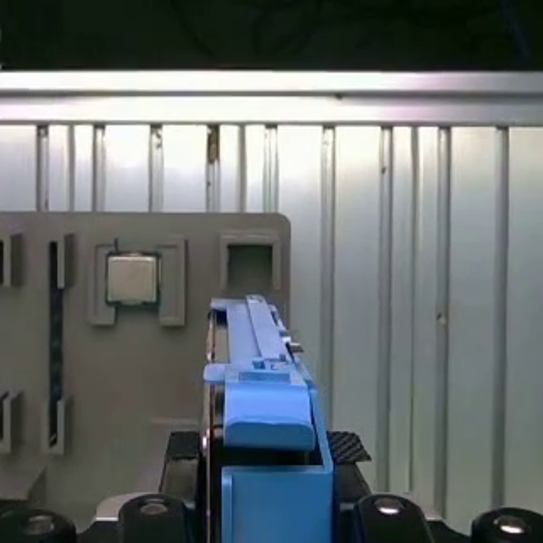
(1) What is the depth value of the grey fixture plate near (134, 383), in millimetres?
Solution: It's roughly 460 millimetres from the lens.
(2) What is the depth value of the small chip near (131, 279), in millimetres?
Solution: It's roughly 447 millimetres from the lens.
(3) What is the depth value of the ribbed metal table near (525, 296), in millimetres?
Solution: It's roughly 460 millimetres from the lens.
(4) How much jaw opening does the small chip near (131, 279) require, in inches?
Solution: 1.4 inches
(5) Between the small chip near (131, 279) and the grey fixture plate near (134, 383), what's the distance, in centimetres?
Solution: About 7.4 centimetres apart.
